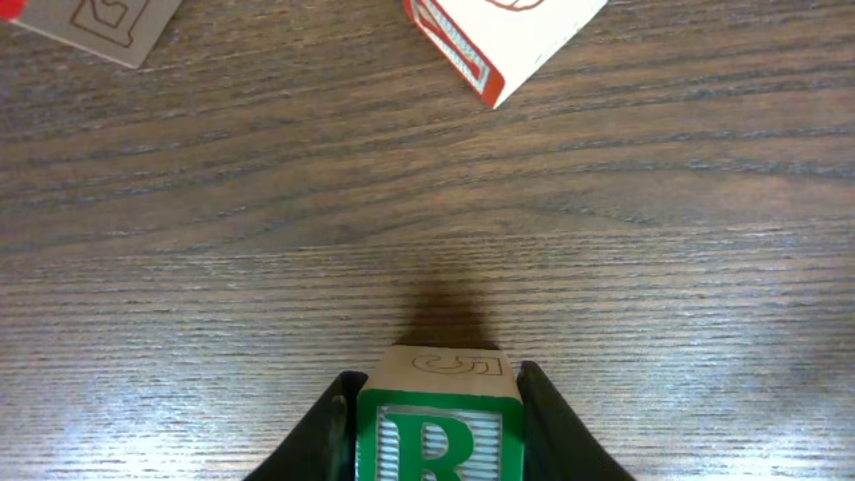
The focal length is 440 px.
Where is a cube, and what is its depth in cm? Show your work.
Location: (437, 402)
Opposite edges: (357, 413), (523, 413)
Apparent size = 523 - 357 = 166 px
Actual size ~ 2.9 cm
Distance = focal length * actual size / apparent size = 440 * 2.9 / 166 = 7.7 cm
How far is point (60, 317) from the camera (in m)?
0.118
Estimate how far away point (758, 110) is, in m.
0.100
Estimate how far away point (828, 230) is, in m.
0.101
